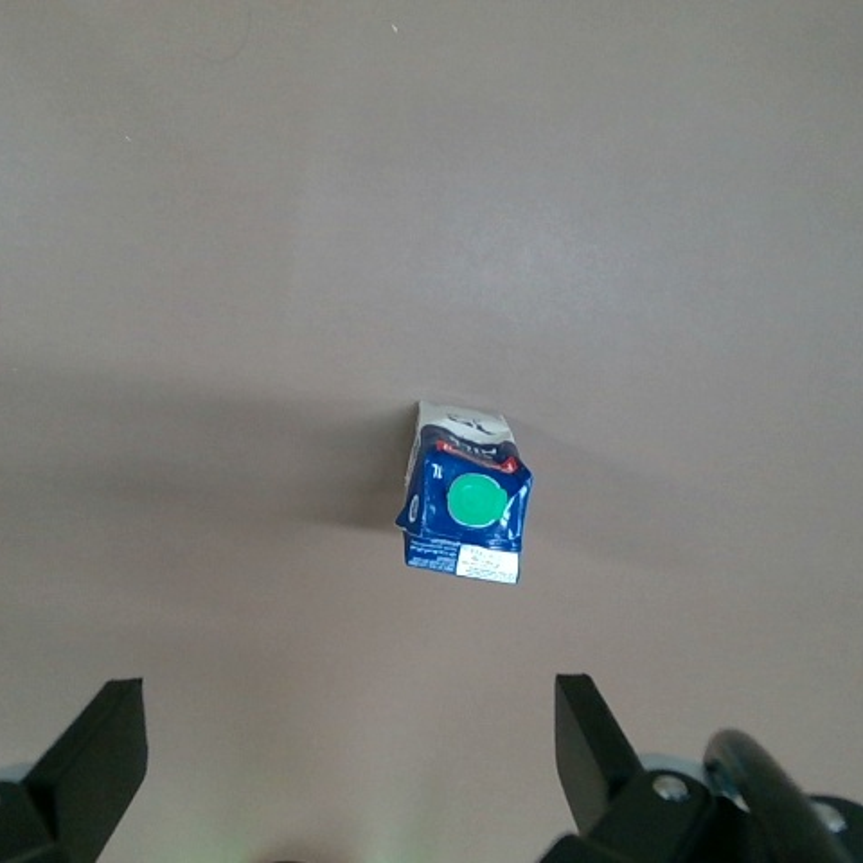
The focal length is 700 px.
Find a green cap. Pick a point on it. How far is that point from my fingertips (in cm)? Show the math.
Where the fingertips would meet: at (350, 687), depth ≈ 16.4 cm
Green cap: at (477, 502), depth ≈ 41.7 cm
Ahead = object depth − fingertip depth = 41.7 − 16.4 = 25.3 cm
Right of the fingertips ≈ 5.9 cm
Down from the fingertips ≈ -1.9 cm
Distance = √(ahead² + right² + down²) = √(25.3² + 5.9² + (-1.9)²) = 26.0 cm
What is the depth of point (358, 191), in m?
0.584
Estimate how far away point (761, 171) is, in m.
0.581
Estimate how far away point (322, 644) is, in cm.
65.0
